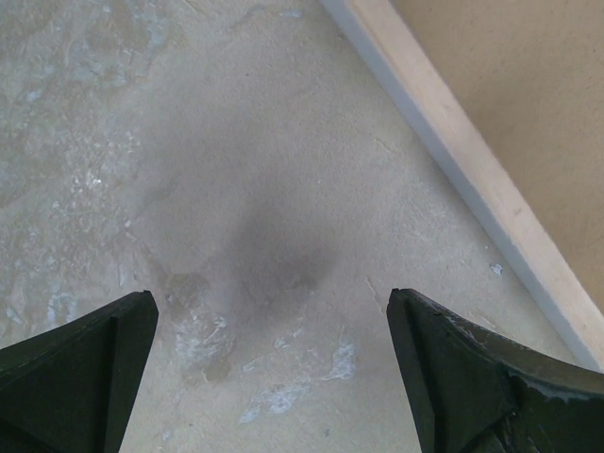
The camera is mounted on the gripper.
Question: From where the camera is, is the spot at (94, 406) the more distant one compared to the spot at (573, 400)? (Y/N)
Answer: Y

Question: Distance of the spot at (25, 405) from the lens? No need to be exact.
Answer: Around 0.08 m

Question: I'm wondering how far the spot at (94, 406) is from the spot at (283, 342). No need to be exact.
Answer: Around 0.10 m

